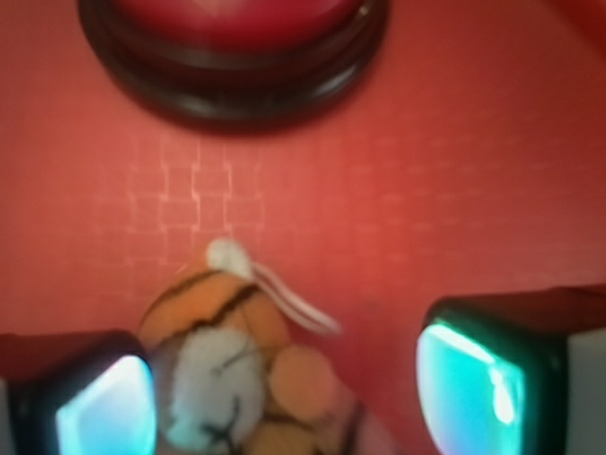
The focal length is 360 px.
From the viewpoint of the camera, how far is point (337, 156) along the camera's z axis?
0.103m

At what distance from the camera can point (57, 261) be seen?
8.7 cm

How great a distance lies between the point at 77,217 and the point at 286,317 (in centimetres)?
6.0

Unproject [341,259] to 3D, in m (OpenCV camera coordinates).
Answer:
(0.010, 0.009, 0.098)

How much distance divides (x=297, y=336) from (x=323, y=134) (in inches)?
2.22

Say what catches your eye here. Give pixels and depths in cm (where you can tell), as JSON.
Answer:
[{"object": "tiger", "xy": [237, 378], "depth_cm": 6.0}, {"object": "red-topped button", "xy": [233, 24]}]

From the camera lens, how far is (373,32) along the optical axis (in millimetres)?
99

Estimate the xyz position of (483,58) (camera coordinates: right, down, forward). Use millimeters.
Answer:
(60, -56, 116)

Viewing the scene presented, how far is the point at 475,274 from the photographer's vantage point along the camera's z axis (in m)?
0.103

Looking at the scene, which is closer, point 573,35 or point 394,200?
point 394,200

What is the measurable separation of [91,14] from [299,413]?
0.102m

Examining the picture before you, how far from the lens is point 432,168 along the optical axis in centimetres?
10.7

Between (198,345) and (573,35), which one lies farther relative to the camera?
(573,35)

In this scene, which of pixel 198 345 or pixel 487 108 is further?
pixel 487 108

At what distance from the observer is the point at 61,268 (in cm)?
8.7

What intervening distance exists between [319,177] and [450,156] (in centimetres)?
4.1

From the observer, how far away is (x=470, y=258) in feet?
0.340

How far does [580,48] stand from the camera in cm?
12.4
